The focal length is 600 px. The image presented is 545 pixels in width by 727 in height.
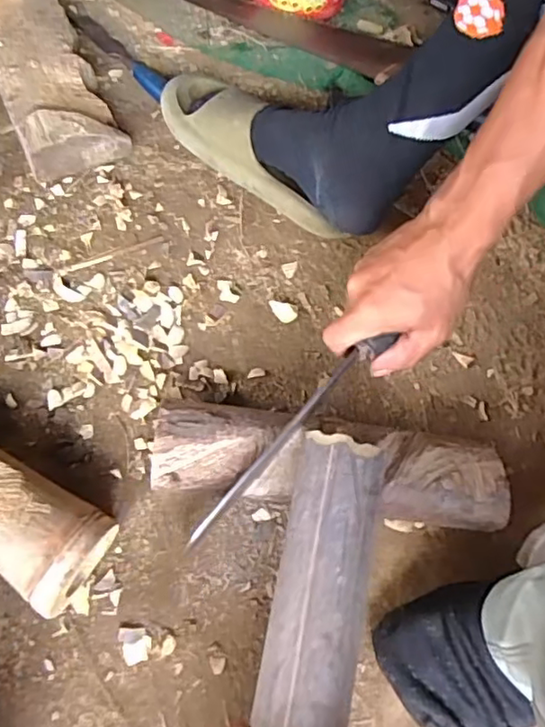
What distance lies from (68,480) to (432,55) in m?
0.465

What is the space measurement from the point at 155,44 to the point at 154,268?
31.8cm

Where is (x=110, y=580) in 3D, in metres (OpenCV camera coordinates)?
(-0.127, 0.163, 0.475)

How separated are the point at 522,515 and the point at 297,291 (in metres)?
0.272

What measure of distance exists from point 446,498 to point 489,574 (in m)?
0.086

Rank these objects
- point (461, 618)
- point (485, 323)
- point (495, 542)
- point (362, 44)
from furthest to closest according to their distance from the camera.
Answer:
point (362, 44) > point (485, 323) > point (495, 542) > point (461, 618)

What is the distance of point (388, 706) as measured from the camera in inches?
18.94

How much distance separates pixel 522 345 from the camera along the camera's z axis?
0.613 m

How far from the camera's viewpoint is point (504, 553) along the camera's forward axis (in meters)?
0.529

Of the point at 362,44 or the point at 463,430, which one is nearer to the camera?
the point at 463,430

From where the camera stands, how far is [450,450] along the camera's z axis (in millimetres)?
506

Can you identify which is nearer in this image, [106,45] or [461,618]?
[461,618]

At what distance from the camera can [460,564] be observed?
52.5cm

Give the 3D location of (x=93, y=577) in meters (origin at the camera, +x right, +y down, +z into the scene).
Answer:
(-0.139, 0.160, 0.471)

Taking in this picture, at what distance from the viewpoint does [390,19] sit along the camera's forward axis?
763 mm

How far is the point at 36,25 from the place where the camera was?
0.607 m

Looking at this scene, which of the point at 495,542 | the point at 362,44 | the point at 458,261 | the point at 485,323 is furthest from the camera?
the point at 362,44

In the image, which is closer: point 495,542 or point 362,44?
point 495,542

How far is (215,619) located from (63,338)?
0.269 meters

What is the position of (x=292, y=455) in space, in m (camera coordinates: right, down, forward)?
(0.013, 0.068, 0.480)

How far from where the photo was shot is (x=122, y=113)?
25.02 inches

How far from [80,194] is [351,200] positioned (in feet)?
0.914

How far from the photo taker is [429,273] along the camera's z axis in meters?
0.420
